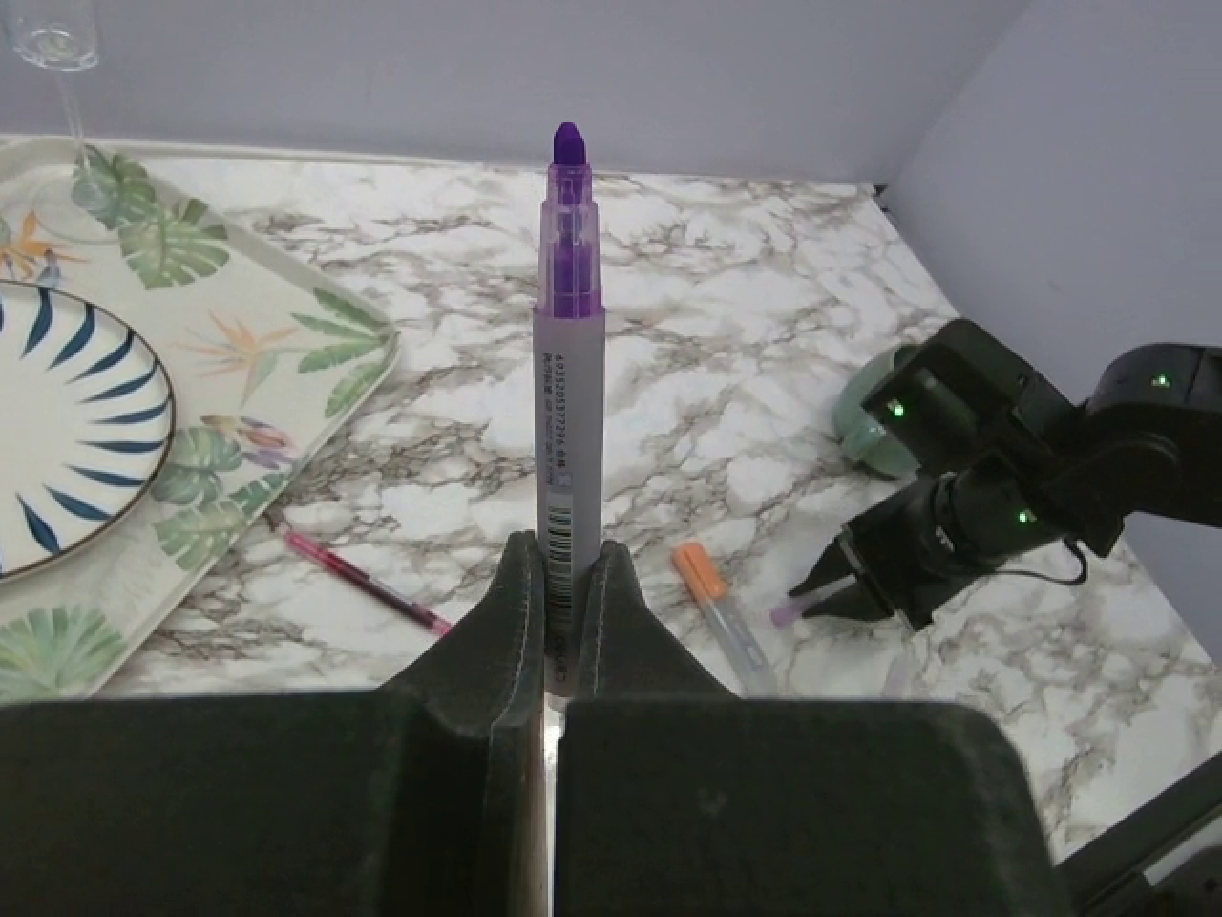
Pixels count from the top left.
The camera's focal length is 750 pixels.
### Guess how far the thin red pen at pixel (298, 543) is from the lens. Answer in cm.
44.5

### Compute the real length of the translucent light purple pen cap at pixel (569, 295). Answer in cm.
2.6

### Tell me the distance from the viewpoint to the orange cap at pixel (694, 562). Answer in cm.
52.3

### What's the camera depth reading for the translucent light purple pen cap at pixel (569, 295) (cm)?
10.7

